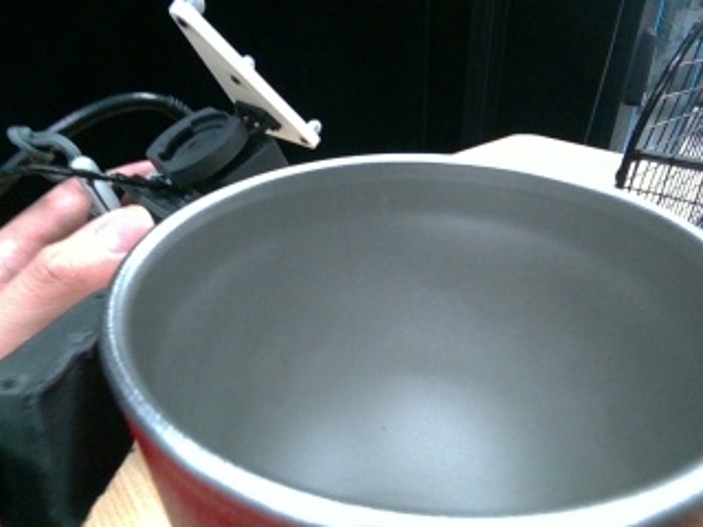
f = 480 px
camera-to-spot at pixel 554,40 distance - 50.3 inches
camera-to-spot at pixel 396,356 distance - 5.0 inches
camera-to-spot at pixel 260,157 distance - 7.1 inches
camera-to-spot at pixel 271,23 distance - 41.1 inches
